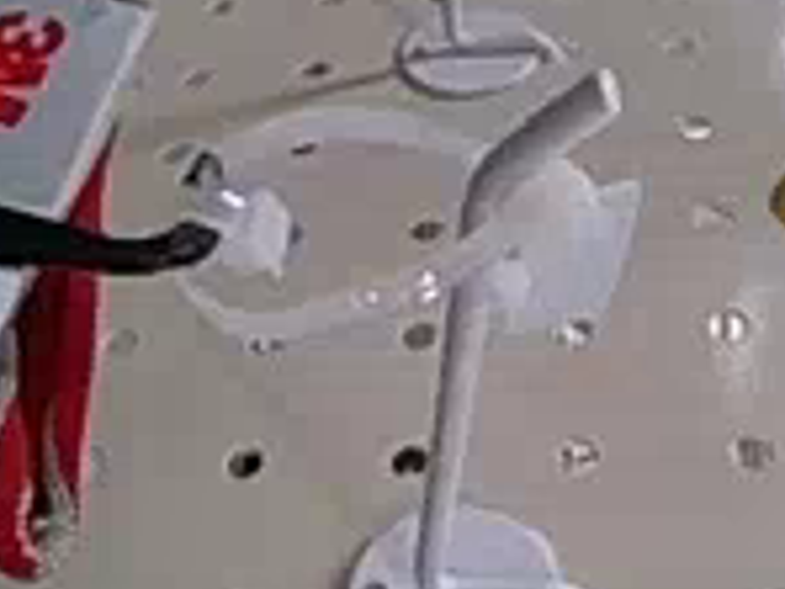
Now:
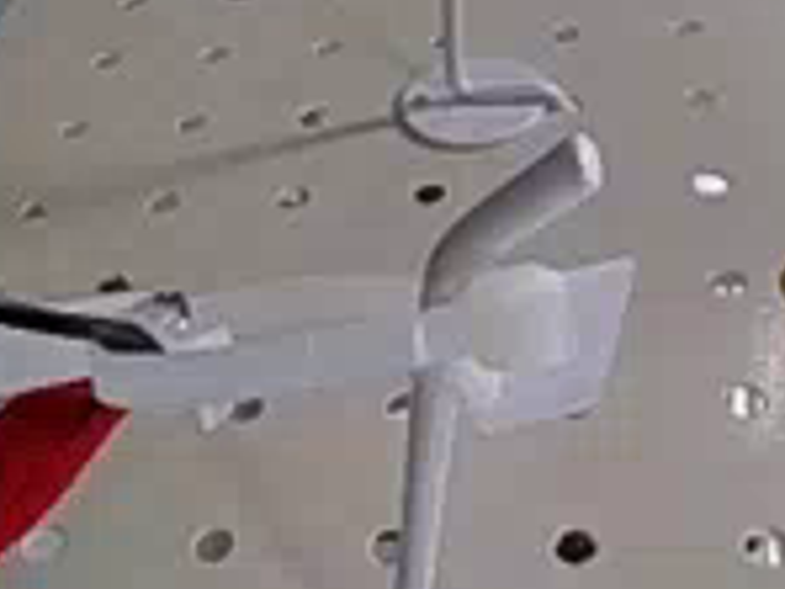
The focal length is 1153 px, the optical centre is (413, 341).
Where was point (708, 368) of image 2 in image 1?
[700, 296]
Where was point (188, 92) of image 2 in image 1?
[195, 46]
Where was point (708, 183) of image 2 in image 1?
[693, 128]
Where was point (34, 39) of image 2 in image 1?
out of view
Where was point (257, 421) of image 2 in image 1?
[283, 354]
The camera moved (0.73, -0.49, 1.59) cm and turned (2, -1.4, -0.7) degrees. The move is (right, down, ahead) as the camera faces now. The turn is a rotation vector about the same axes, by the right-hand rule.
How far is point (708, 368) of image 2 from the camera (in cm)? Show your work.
In image 1: (700, 296)
Lens distortion: small
Without the rotation = (700, 296) rotated by (-2, 1.4, 0.7) degrees = (730, 340)
Parallax in y = 340 − 368 = -28 px
Pixels from centre = 340 − 341 = -1 px
Depth = (focal length × move down − pixels from centre × move ahead) / parallax = (1153 × (-0.49) − (-1) × 1.59) / (-28) = (-564.97 − (-1.59)) / (-28) = -563.38 / (-28) = 20.1 cm
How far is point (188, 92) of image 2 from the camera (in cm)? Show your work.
In image 1: (195, 46)
Lens distortion: small
Without the rotation = (195, 46) rotated by (-2, 1.4, 0.7) degrees = (229, 87)
Parallax in x = 229 − 188 = 41 px
Pixels from centre = 229 − 413 = -184 px
Depth = (focal length × move right − pixels from centre × move ahead) / parallax = (1153 × 0.73 − (-184) × 1.59) / 41 = (841.69 − (-292.56)) / 41 = 1134.25 / 41 = 27.7 cm
